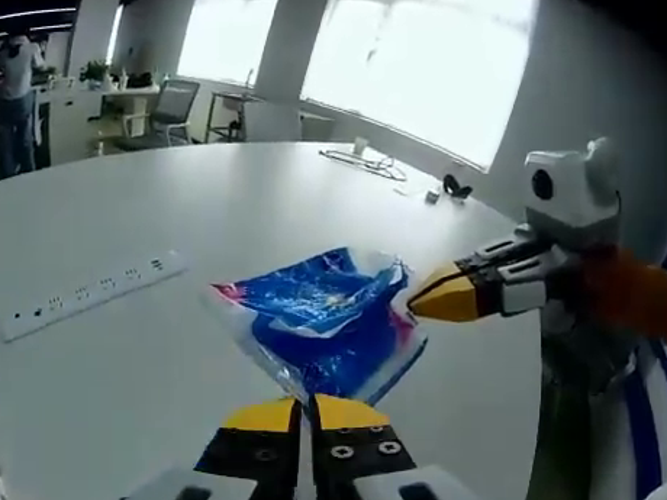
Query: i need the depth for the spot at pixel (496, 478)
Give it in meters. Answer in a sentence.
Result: The spot at pixel (496, 478) sits 0.249m from the camera.
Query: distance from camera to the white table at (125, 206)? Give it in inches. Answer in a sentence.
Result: The distance from the camera to the white table at (125, 206) is 19.6in.
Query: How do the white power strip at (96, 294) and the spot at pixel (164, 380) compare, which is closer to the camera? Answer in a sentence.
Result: When the white power strip at (96, 294) and the spot at pixel (164, 380) are compared by distance to the camera, the closer is the spot at pixel (164, 380).
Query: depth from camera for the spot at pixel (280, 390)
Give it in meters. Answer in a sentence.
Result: The distance between the lens and the spot at pixel (280, 390) is 0.297m.
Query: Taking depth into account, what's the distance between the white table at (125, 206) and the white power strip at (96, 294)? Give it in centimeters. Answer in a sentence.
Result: Measured in 3D, the distance from the white table at (125, 206) to the white power strip at (96, 294) is 26.5cm.
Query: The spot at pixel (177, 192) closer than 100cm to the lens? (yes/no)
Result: Yes.
